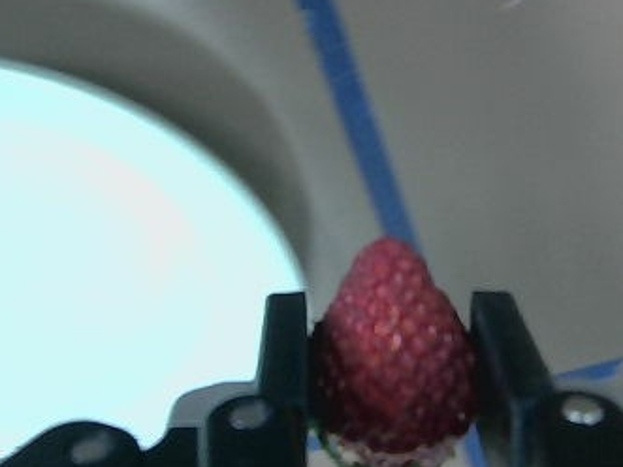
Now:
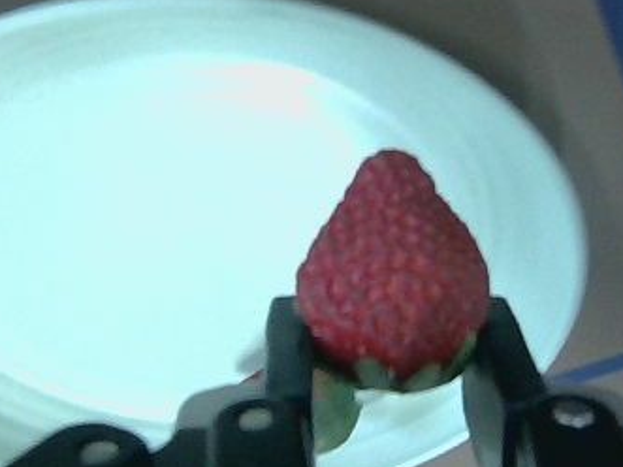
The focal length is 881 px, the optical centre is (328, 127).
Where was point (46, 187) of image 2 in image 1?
out of view
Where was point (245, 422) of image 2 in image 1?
on the gripper
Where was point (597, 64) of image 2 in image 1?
[339, 161]
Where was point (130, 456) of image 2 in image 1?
on the gripper
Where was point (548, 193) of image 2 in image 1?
[288, 265]
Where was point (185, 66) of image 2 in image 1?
out of view
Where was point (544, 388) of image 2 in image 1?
on the gripper
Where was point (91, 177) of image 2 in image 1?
out of view
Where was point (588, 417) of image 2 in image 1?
on the gripper
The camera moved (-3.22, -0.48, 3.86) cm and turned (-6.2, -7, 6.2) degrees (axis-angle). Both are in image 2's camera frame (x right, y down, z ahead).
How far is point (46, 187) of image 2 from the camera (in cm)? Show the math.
In image 1: out of view, so can't triangulate
Estimated depth ≈ 22.1 cm
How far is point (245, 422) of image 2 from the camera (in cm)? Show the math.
In image 1: it moves with the camera, so can't triangulate
Estimated depth ≈ 10.8 cm
